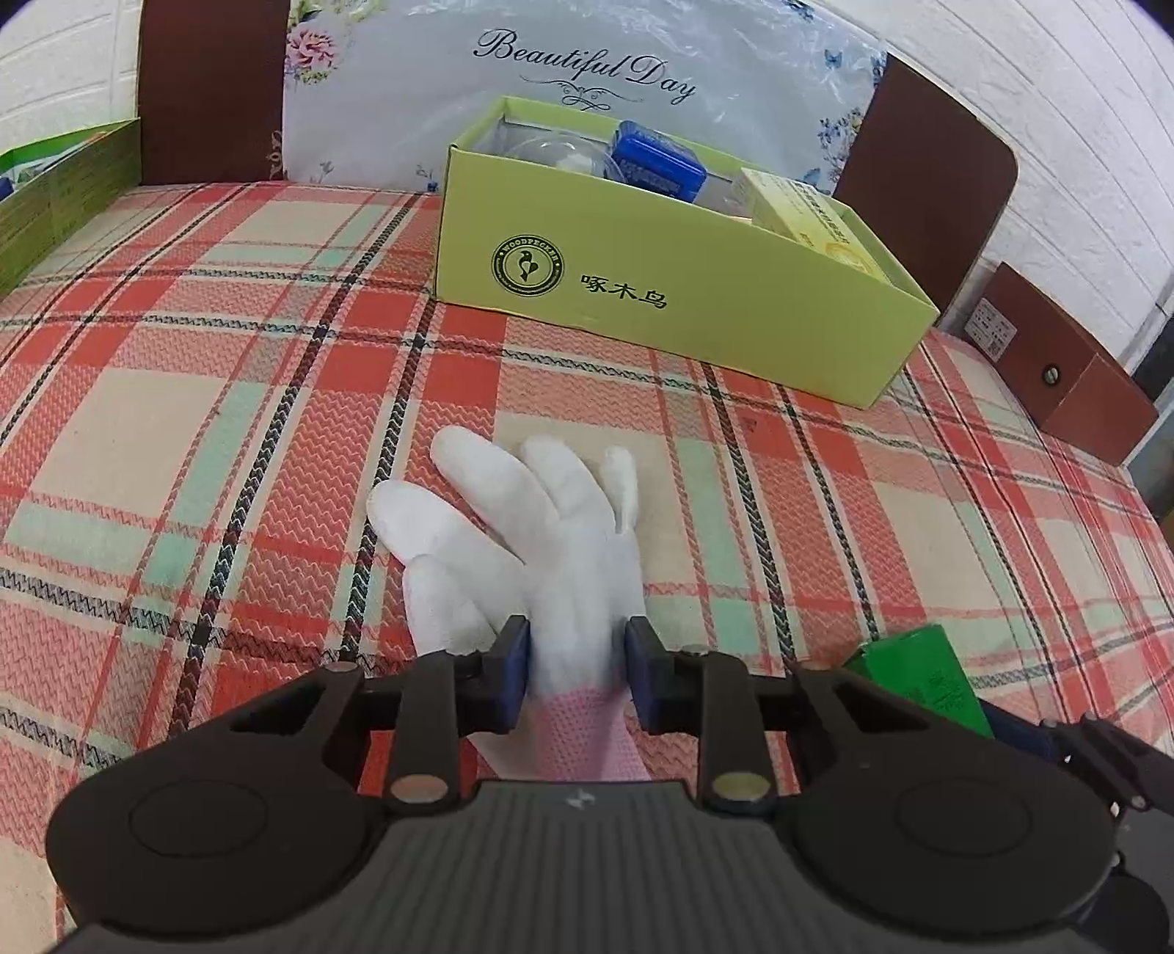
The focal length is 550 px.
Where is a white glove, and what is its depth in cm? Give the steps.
Pixel: (572, 577)
Endpoints: (406, 605), (643, 601)
Span in pixels = √((643 - 406)² + (605 - 601)²) = 237 px
Real span ≈ 7.3 cm
Distance = focal length · real span / span in pixels = 550 · 7.3 / 237 = 16.9 cm
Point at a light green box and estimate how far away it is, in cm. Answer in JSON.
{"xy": [756, 303], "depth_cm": 26.0}
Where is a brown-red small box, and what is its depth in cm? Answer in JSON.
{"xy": [1009, 326], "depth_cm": 44.0}
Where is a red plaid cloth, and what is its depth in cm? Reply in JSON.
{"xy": [221, 362], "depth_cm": 20.7}
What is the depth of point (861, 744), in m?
0.061
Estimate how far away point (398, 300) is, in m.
0.264
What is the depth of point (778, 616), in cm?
19.5
